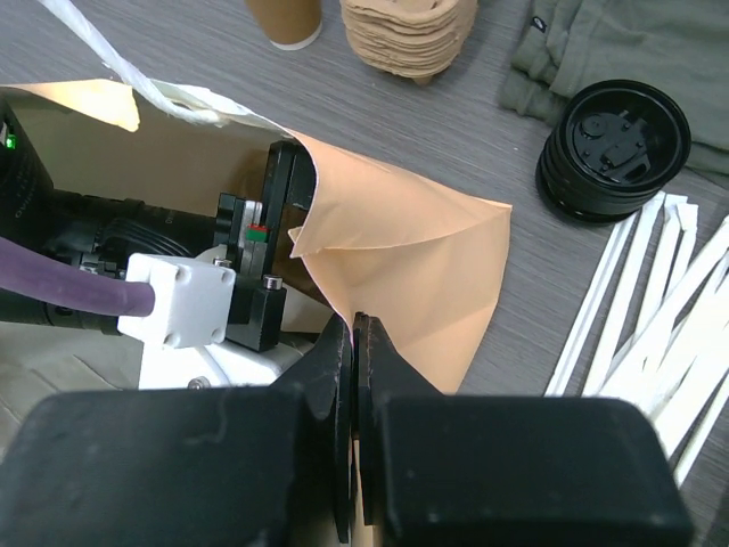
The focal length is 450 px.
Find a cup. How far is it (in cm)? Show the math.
Position in the image: (289, 23)
Edges: (260, 25), (321, 25)
Size in the image = 321 - 260 = 61 px
Physical size ≈ 6.2 cm
Distance = focal length × physical size / size in the image = 450 × 6.2 / 61 = 45.7 cm
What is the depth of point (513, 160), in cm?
40.1
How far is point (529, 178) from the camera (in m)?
0.394
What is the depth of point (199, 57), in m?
0.486
